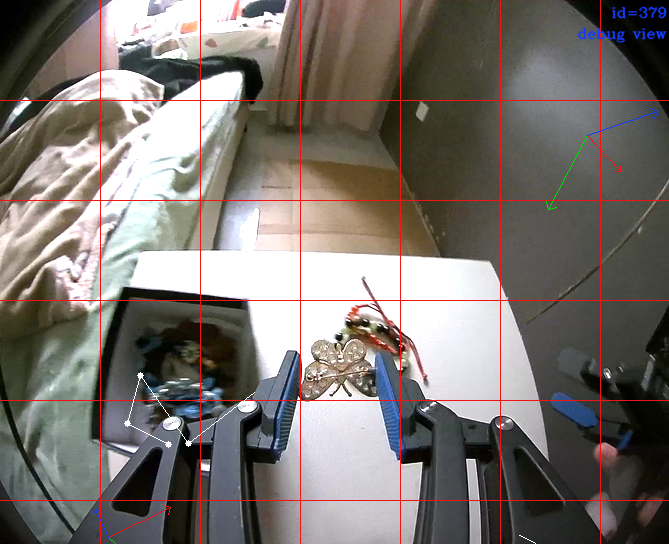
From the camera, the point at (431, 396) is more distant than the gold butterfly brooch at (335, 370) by 3.5 in.
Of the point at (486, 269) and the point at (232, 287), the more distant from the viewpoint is the point at (486, 269).
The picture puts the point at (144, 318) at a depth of 6.3 in.
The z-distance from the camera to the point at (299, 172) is 41.3 in.
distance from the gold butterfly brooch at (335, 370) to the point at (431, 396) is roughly 5.3 in
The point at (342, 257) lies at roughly 10.5 in from the camera.
